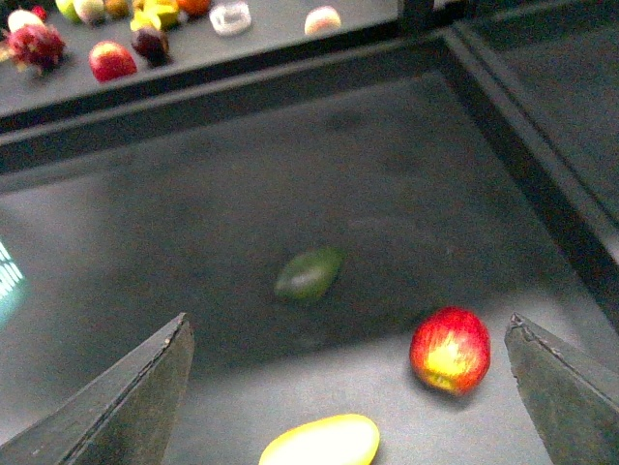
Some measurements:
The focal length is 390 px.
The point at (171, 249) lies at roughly 0.584 meters from the camera.
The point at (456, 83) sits 0.677 meters from the camera.
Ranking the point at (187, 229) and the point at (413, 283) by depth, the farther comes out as the point at (187, 229).
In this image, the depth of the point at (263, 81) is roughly 0.693 meters.
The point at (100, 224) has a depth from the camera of 0.646 meters.
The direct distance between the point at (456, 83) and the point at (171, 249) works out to 0.558 meters.
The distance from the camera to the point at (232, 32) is 0.984 meters.
